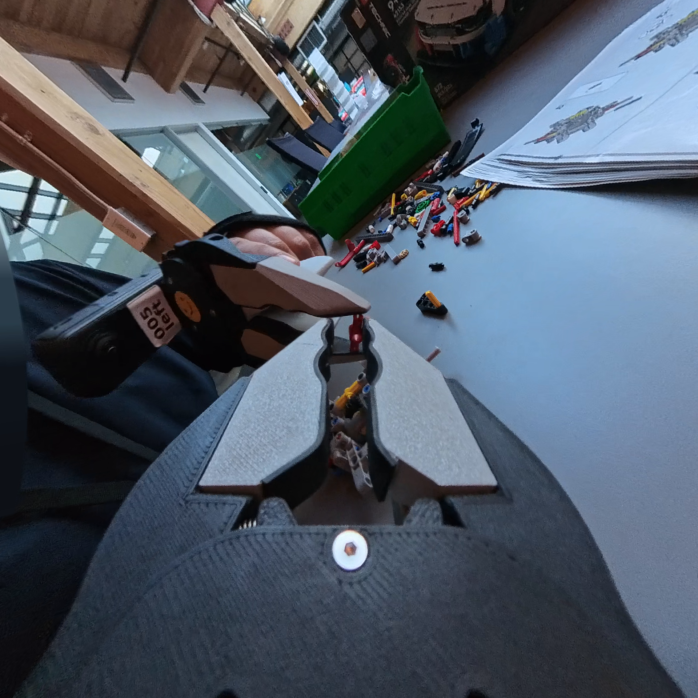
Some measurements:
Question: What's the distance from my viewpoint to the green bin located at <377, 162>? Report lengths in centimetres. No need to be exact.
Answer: 50 cm

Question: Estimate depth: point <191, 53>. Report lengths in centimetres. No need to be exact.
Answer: 401 cm

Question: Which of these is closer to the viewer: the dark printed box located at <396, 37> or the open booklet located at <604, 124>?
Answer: the open booklet

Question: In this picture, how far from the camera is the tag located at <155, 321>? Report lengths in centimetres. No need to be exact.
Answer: 21 cm

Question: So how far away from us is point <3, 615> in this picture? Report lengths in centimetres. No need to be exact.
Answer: 18 cm

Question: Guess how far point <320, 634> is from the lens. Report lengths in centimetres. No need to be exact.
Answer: 4 cm

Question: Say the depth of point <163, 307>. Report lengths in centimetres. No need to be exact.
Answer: 21 cm

